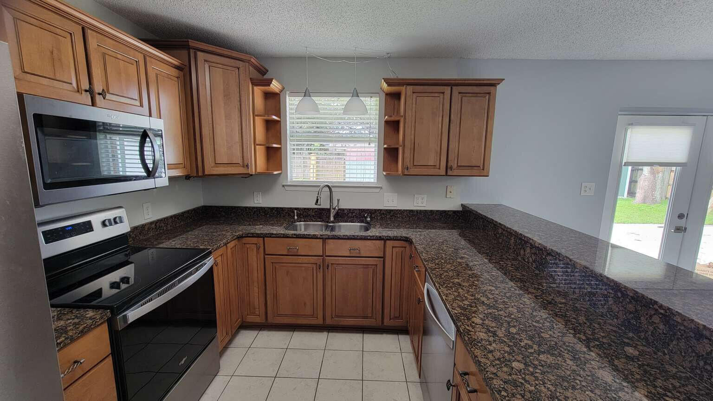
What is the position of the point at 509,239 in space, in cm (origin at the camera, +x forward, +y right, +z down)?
(170, 98, 25)

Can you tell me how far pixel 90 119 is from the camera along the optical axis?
1173 mm

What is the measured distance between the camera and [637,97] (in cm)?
242

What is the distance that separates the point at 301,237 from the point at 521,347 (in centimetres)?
160

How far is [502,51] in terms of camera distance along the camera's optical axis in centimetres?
225

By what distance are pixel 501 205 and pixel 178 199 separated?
9.66 ft

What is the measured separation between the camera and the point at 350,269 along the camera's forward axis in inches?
84.7

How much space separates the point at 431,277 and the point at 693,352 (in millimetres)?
842

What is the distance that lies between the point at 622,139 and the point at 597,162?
333mm

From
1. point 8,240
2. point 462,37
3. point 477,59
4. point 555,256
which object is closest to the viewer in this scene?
point 8,240

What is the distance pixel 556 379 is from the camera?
27.6 inches

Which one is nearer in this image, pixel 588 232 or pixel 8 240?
pixel 8 240

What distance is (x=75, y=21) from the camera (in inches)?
47.9

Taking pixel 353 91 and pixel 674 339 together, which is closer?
pixel 674 339

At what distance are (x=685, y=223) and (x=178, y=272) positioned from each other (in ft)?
13.9

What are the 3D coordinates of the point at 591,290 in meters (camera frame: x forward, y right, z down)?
(1.07, 0.95, 0.36)

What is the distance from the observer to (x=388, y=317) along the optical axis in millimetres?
2211

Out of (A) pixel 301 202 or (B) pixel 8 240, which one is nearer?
(B) pixel 8 240

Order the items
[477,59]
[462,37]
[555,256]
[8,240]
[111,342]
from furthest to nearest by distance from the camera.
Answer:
[477,59] → [462,37] → [555,256] → [111,342] → [8,240]

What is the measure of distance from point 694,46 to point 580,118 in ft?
2.66

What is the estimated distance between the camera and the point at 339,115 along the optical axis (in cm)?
254

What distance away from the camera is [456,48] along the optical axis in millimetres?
2227

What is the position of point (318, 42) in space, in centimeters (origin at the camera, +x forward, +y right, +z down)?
(214, -31, -128)
